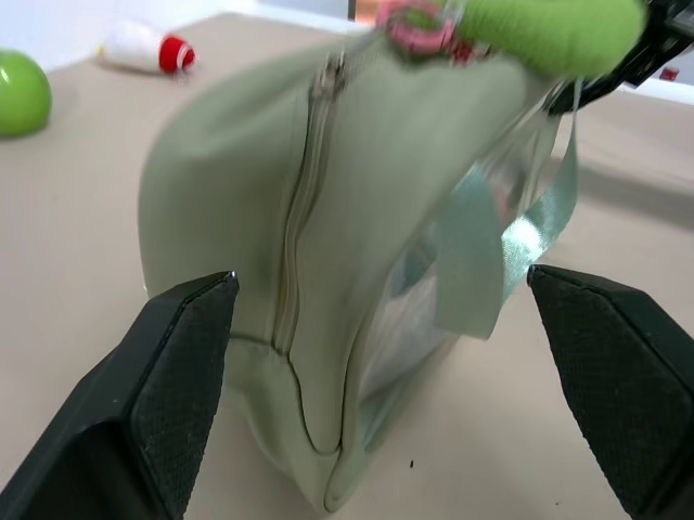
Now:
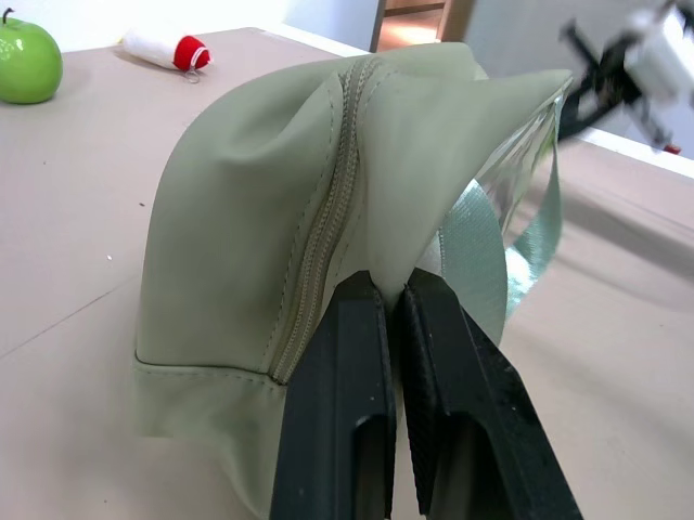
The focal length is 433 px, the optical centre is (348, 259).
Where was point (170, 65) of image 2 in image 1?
[157, 70]
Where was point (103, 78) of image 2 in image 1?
[91, 94]
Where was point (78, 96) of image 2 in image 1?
[71, 118]
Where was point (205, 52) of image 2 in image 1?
[190, 51]
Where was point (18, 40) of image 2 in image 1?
[3, 71]
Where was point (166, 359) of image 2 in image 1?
hidden
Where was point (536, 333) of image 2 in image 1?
hidden
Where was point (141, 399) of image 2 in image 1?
hidden
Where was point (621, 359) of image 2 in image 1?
hidden
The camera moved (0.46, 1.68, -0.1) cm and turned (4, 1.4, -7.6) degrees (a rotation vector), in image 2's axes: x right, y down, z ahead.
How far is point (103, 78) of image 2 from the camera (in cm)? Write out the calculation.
Same point in image 1: (91, 94)
Lens distortion: small
Without the rotation = (91, 94) rotated by (-4, -1.4, 7.6) degrees = (106, 93)
Shift in y = 93 - 78 = 15 px
Pixels from centre = 93 - 259 = -166 px
Depth = (focal length × move down - pixels from centre × move ahead) / shift = (433 × 1.68 - (-166) × (-0.1)) / 15 = (727.44 - 16.6) / 15 = 710.84 / 15 = 47.4 cm
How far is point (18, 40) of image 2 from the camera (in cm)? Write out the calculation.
Same point in image 1: (3, 71)
Lens distortion: small
Without the rotation = (3, 71) rotated by (-4, -1.4, 7.6) degrees = (22, 59)
Shift in y = 59 - 40 = 19 px
Pixels from centre = 59 - 259 = -200 px
Depth = (focal length × move down - pixels from centre × move ahead) / shift = (433 × 1.68 - (-200) × (-0.1)) / 19 = (727.44 - 20) / 19 = 707.44 / 19 = 37.2 cm
